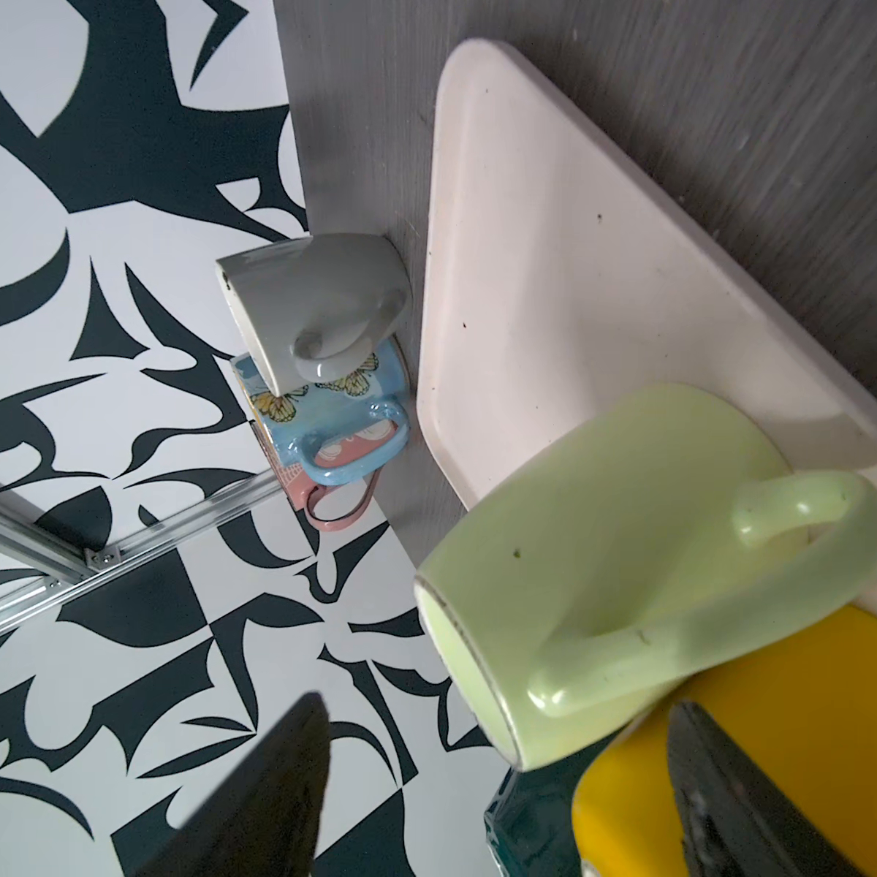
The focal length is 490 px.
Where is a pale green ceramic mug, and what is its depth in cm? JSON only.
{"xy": [631, 564], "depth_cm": 12.3}
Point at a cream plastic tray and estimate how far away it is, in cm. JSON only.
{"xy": [587, 300], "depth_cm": 18.7}
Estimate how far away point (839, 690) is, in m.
0.128
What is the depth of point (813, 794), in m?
0.114
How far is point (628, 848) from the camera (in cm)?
11.7
